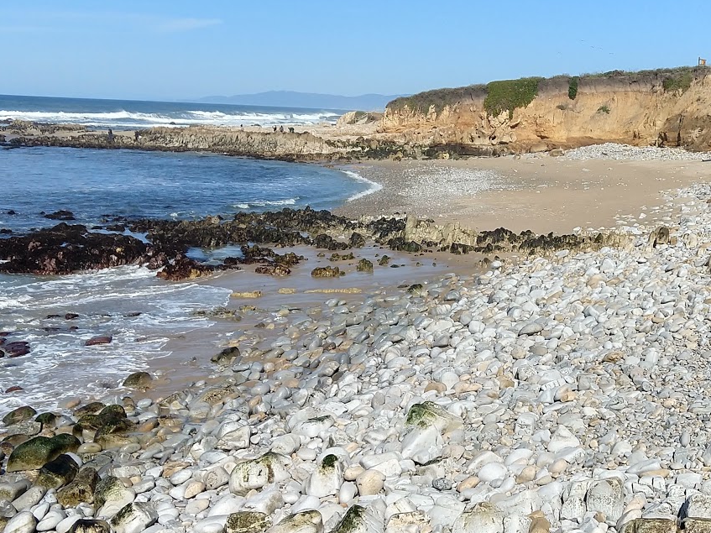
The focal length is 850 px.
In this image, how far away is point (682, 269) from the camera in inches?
512

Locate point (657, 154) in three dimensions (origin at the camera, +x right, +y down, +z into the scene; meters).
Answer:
(14.68, -5.52, 40.15)

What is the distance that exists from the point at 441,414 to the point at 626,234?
1030 cm

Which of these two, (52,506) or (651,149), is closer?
(52,506)

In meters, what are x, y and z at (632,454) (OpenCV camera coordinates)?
(2.39, 1.63, 7.08)

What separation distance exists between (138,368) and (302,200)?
21091 mm

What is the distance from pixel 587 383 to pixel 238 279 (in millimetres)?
11588

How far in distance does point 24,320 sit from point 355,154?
3966 cm

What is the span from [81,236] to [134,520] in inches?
658

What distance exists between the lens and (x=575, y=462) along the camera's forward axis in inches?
285

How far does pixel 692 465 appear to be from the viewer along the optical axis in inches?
260

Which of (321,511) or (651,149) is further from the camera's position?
(651,149)

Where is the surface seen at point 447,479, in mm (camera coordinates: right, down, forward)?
(828, 1919, 7562)

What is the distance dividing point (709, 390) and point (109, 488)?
6.00 m

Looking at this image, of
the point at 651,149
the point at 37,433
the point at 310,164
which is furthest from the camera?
the point at 310,164

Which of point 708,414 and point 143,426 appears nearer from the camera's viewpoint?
point 708,414

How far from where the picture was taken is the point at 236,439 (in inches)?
370

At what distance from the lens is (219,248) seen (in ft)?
76.5

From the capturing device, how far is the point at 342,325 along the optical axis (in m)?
14.2

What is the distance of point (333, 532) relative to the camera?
6943 mm

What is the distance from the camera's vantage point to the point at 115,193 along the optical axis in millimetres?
35702

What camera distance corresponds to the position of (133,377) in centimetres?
1212

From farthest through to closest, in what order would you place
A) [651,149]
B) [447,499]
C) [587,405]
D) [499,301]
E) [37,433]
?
[651,149]
[499,301]
[37,433]
[587,405]
[447,499]
